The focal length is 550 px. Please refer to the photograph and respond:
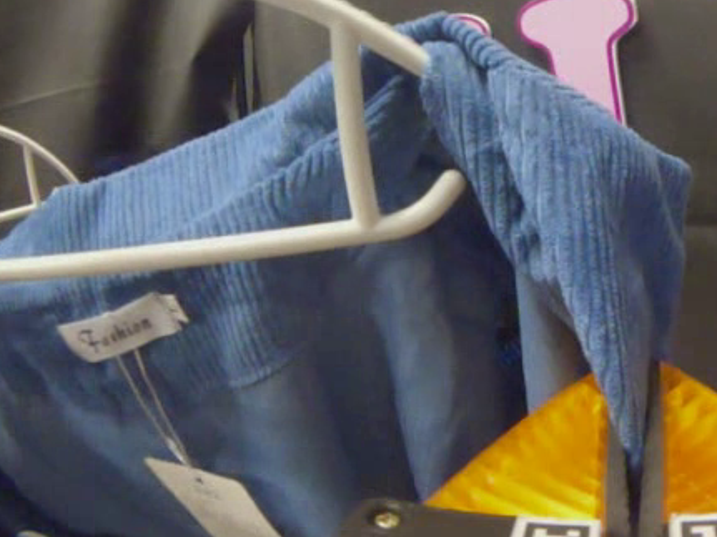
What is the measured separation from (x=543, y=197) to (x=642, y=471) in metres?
0.069

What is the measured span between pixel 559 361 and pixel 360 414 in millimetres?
89

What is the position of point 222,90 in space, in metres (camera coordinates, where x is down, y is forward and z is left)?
(-0.289, 0.802, 0.243)

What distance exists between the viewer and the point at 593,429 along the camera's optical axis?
10.5 centimetres

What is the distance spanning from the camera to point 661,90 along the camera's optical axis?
0.354m

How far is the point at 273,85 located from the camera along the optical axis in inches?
30.36

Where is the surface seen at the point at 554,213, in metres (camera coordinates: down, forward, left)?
(-0.013, 0.107, -0.042)

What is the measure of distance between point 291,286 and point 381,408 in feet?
0.194

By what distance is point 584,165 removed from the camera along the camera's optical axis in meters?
0.104

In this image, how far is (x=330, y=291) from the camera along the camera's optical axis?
0.181 metres

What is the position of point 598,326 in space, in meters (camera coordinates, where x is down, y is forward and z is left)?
(0.015, 0.106, -0.050)

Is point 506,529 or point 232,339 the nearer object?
point 506,529

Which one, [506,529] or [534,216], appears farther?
[534,216]

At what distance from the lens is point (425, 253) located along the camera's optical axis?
17.2 cm

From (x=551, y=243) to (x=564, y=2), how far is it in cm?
39.5

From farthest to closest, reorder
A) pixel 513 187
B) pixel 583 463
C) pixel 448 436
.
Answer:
pixel 448 436 → pixel 513 187 → pixel 583 463

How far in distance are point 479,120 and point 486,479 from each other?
9.0cm

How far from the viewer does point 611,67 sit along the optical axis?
37.5 centimetres

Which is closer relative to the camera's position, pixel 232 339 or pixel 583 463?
pixel 583 463

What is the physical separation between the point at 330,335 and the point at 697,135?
13.84 inches

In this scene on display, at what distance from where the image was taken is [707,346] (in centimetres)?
41.1

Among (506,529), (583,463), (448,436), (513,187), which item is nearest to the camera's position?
(506,529)

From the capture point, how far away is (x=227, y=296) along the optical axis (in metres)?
0.176
